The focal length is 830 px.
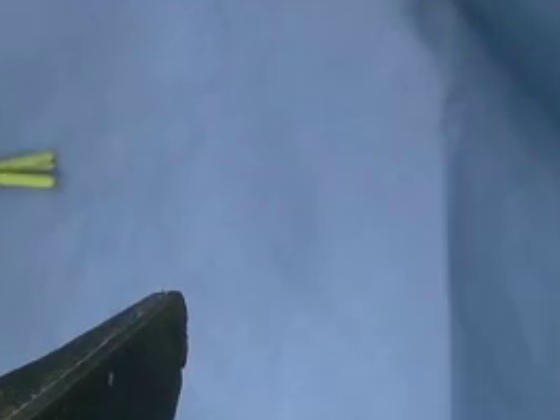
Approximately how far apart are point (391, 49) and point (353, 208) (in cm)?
6.9

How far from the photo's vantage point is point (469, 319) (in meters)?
0.353

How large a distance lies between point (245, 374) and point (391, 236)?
8.6 centimetres

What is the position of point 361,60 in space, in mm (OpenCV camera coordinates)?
(35, -63, 351)

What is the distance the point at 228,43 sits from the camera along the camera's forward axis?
354 mm

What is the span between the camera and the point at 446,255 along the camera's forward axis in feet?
1.159

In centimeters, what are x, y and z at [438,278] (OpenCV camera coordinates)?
(6.9, 3.0, 35.4)

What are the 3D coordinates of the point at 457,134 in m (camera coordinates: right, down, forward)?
(0.076, -0.032, 0.349)

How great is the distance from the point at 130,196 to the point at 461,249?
0.465ft

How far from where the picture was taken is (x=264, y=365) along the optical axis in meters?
0.363

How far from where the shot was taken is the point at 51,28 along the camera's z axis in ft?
1.180

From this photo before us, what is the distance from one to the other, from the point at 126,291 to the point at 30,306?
0.132 feet

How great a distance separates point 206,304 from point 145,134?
0.076m

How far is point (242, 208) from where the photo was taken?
1.177ft

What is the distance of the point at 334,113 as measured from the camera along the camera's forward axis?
353mm

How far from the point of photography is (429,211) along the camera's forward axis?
1.156 ft

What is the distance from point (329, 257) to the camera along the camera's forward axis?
35.7 cm

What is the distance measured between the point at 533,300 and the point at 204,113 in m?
0.160
